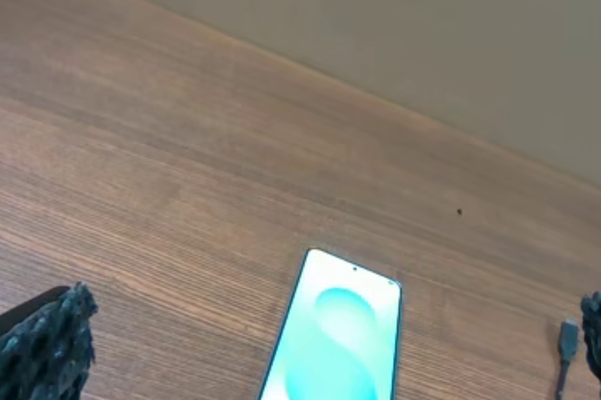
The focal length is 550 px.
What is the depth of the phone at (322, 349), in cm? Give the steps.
Physical span ≈ 6.8 cm
Endpoints: (280, 335), (394, 373)
Span in the image = √((394 − 280)² + (373 − 335)²) = 120 px
Depth = focal length × physical span / span in the image = 550 × 6.8 / 120 = 31.2 cm
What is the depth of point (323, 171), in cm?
46.1
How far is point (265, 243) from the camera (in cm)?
36.2
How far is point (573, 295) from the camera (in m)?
0.45
